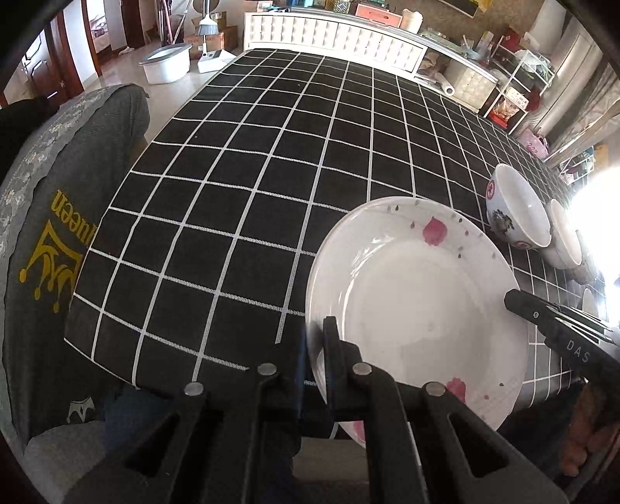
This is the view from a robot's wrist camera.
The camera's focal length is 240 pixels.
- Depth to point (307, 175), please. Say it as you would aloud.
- Twenty-one centimetres.
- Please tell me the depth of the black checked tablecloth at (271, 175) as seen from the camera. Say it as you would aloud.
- Twenty-one centimetres.
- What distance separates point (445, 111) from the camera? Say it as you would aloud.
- Thirty-three centimetres.
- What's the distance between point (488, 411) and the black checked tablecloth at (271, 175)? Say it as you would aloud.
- Twenty-seven centimetres.
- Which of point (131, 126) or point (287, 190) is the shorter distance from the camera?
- Point (287, 190).
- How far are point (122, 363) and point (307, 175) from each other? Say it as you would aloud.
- Twenty-three centimetres.
